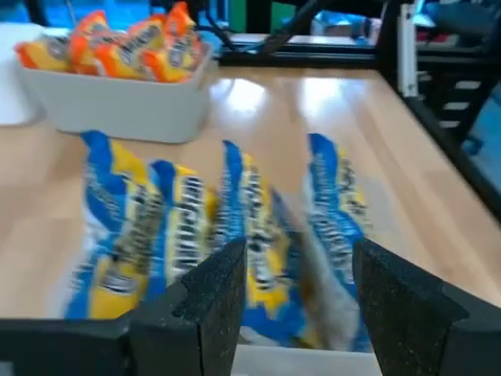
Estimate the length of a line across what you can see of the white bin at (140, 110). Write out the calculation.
True size ≈ 19.1 cm
Edge pixels: (45, 111), (207, 92)
Size in the image = √((207 − 45)² + (111 − 92)²) = 163 px
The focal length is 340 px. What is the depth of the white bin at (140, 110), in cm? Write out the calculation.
Depth = focal length × true size / size in the image = 340 × 19.1 / 163 = 39.8 cm
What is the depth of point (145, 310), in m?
0.06
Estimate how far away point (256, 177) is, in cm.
22.2
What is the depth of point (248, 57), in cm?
58.9
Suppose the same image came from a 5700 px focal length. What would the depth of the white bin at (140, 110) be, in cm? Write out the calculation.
Depth = focal length × true size / size in the image = 5700 × 19.1 / 163 = 667.9 cm
